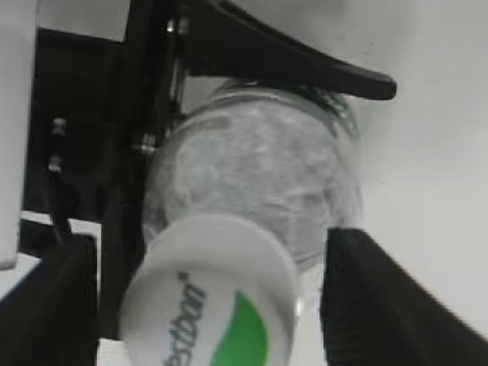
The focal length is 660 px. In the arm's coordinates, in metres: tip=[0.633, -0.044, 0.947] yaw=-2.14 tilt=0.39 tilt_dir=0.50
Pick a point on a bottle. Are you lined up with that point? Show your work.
Bottle: pixel (251, 181)
Where the gripper would land: (211, 279)
Gap right in the image ≈ -0.004 m
Gap up in the image ≈ 0.006 m
Image right, in the arm's axes = (cos(yaw), sin(yaw)) = (cos(-2.14), sin(-2.14)) = (-0.539, -0.842)
Image up, in the arm's axes = (-sin(yaw), cos(yaw)) = (0.842, -0.539)
Move = gap right × image right + gap up × image up = -0.004 × (-0.539, -0.842) + 0.006 × (0.842, -0.539) = (0.007, 0.000) m
New position = tip + move = (0.633, -0.044) + (0.007, 0.000) = (0.640, -0.044) m
Distance to move = √(0.007² + 0.000²) = 0.007 m
Lined up (within 0.02 m)? 0.007 < 0.02, so yes
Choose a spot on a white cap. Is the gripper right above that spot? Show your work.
White cap: pixel (209, 305)
Where the gripper would land: (211, 279)
Gap right in the image ≈ 0.005 m
Gap up in the image ≈ 0.003 m
Image right, in the arm's axes = (cos(yaw), sin(yaw)) = (cos(-2.14), sin(-2.14)) = (-0.539, -0.842)
Image up, in the arm's axes = (-sin(yaw), cos(yaw)) = (0.842, -0.539)
Move = gap right × image right + gap up × image up = 0.005 × (-0.539, -0.842) + 0.003 × (0.842, -0.539) = (0.000, -0.006) m
New position = tip + move = (0.633, -0.044) + (0.000, -0.006) = (0.633, -0.050) m
Distance to move = √(0.000² + (-0.006)²) = 0.006 m
Lined up (within 0.02 m)? 0.006 < 0.02, so yes
